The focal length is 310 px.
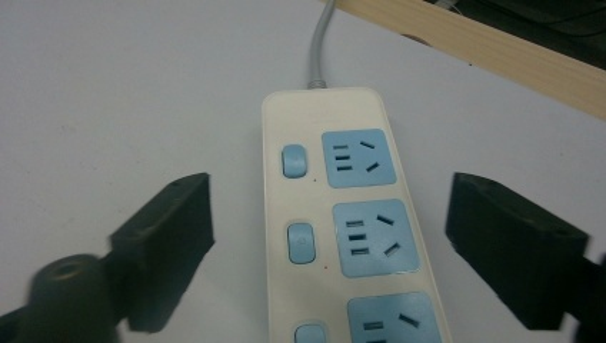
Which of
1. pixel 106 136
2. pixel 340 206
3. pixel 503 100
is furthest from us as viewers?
pixel 503 100

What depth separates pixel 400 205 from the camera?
0.476 feet

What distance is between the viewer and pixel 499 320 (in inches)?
5.81

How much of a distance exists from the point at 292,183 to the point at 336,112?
51mm

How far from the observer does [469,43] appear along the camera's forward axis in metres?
0.272

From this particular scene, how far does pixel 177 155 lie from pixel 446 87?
0.633 ft

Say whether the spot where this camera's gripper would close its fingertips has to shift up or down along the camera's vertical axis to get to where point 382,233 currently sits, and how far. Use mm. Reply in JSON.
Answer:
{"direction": "down", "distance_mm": 21}

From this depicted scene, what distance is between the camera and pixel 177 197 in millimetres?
82

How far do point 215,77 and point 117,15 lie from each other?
0.123m

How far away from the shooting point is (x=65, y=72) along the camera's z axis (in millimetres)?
230

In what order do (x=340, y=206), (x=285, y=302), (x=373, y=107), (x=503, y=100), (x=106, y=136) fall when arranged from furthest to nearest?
(x=503, y=100) > (x=106, y=136) > (x=373, y=107) > (x=340, y=206) > (x=285, y=302)

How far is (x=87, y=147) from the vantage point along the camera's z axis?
0.642 ft

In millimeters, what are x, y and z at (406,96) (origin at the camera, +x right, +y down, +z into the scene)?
(74, -53, 222)

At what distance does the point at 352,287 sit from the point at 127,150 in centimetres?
15.9

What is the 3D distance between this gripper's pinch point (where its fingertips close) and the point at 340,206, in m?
0.035

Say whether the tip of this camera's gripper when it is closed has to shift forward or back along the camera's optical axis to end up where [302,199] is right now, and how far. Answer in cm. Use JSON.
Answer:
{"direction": "forward", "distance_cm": 3.5}

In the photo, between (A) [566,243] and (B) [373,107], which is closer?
(A) [566,243]

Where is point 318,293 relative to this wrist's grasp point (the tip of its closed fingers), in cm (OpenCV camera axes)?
(-0.3, 4.3, 1.3)

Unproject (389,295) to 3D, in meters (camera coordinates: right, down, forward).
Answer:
(0.035, 0.050, 0.125)

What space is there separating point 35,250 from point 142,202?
0.185 feet

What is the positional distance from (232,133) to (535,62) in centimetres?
25.8

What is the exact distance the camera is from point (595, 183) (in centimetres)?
18.7

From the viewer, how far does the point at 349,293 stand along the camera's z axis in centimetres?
12.5

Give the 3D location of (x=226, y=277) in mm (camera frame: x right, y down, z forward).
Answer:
(-38, 54, 156)

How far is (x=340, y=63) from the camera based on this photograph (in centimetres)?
23.8

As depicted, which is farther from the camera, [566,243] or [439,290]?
[439,290]

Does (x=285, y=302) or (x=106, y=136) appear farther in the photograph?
(x=106, y=136)
